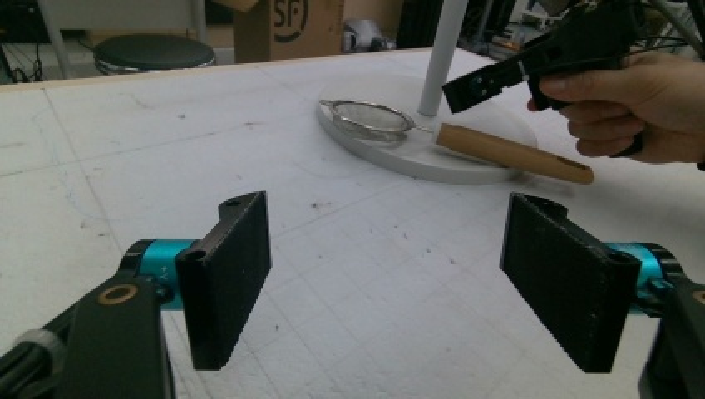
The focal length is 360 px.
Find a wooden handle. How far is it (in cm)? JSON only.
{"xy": [468, 142], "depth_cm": 27.7}
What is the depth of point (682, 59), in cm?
24.2
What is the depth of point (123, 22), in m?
1.634
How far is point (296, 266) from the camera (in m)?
0.188
